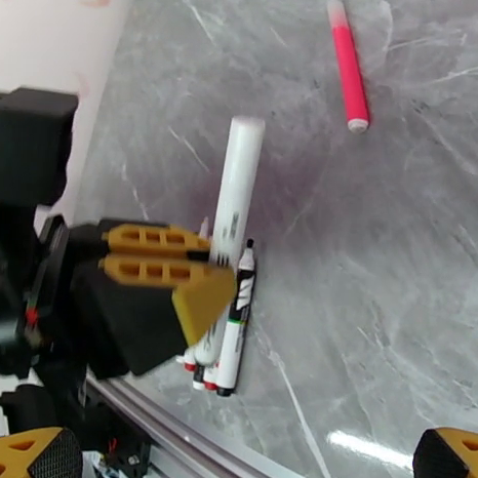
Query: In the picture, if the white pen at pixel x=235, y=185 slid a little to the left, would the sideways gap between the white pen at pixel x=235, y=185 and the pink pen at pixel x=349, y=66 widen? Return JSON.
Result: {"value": "yes"}
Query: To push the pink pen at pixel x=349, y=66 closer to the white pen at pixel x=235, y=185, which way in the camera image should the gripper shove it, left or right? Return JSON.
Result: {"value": "left"}
